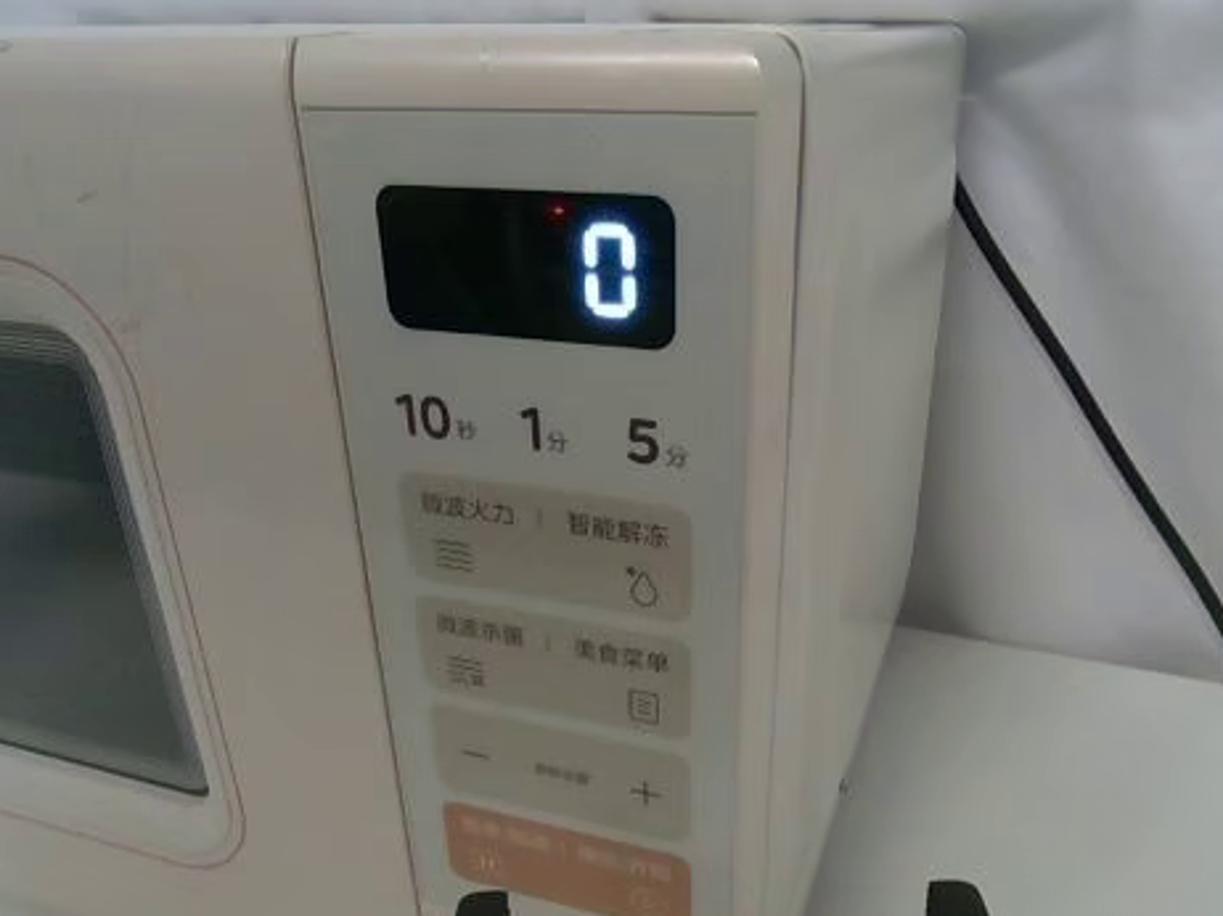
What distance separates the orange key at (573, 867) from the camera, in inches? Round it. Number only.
9
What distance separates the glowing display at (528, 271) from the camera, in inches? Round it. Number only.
7
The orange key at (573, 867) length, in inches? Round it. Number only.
2
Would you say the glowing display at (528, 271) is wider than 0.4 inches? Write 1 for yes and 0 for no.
1
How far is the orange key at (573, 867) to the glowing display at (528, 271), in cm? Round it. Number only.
13
